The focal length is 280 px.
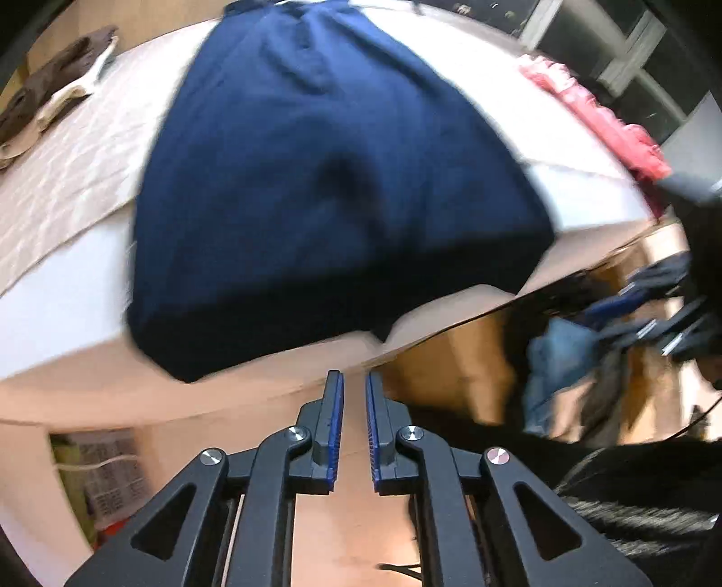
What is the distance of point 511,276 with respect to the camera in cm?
15.9

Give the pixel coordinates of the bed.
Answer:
(68, 298)

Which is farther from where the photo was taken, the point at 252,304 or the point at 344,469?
the point at 344,469

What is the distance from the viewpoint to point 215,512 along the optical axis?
0.046 meters

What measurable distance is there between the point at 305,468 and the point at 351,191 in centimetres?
11.6

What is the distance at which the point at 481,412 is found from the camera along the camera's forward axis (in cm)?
53.1

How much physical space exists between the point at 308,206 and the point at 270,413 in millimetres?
878

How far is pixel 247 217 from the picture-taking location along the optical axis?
4.53 inches

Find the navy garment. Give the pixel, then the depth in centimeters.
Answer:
(325,181), 12.5 centimeters

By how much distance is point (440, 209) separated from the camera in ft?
0.433

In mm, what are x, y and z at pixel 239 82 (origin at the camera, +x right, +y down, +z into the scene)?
(-92, -173, 149)

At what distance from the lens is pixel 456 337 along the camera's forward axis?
1.887 feet

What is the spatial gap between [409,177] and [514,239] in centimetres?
7.2

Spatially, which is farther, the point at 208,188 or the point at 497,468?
the point at 208,188

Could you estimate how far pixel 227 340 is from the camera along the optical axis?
0.120 metres

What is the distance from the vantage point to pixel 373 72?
6.86 inches

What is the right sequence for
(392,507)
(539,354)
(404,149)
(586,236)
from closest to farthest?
(404,149)
(586,236)
(539,354)
(392,507)

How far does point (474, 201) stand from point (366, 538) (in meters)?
1.094

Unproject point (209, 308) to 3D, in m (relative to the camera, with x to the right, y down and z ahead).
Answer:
(-0.064, 0.002, 0.107)
